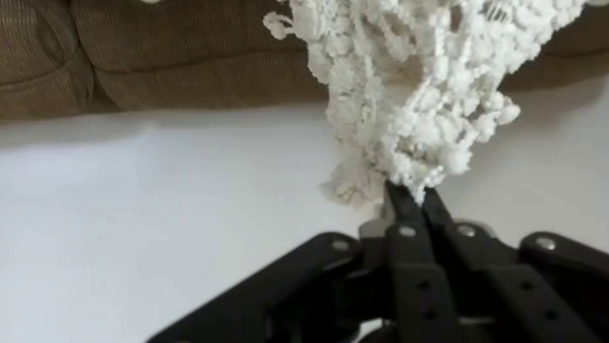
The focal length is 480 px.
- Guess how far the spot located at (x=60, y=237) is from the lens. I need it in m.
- 0.655 metres
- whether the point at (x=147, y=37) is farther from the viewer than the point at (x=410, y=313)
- Yes
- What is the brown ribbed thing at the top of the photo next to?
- It is next to a plain white surface.
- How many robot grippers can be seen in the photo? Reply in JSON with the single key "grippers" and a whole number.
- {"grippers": 1}
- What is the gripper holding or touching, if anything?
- The gripper is holding a piece of white, lacy fabric by its end.
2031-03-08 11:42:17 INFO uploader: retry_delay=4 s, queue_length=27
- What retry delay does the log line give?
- 4 s
